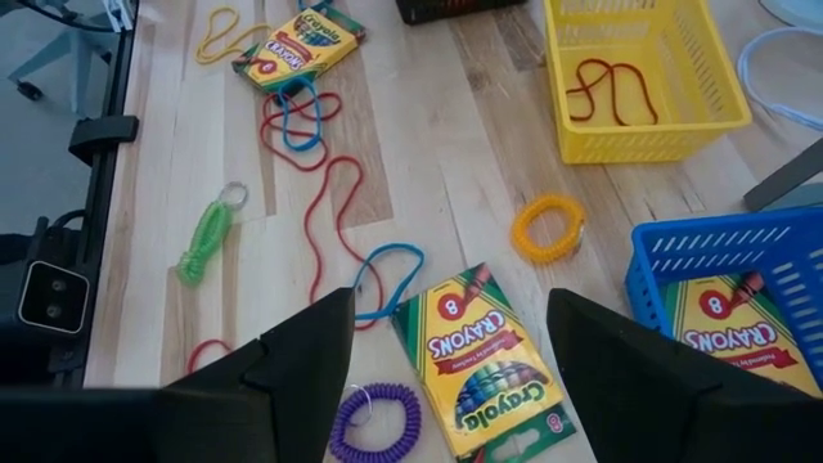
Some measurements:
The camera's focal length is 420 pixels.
Operator: Suppose the image is mirrored across its horizontal midline. Is the blue basket seen at (767, 242) then left or right of centre?
Robot: right
Operator: Would turning the camera left swing it toward or away from the blue basket seen at (767, 242)?
Robot: away from
